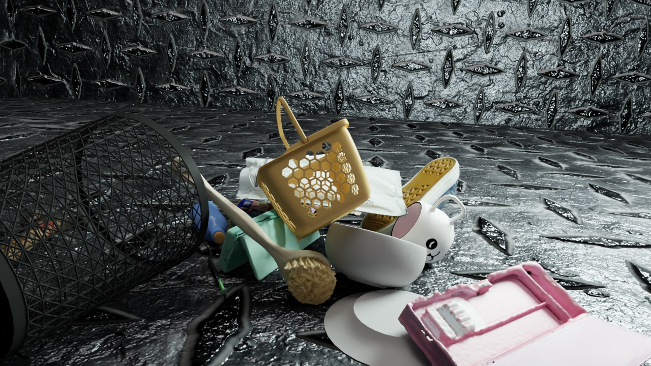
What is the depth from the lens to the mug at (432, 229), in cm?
71.0
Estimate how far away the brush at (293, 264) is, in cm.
59.9
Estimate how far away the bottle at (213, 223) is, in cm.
76.6
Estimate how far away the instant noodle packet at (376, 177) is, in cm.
77.6
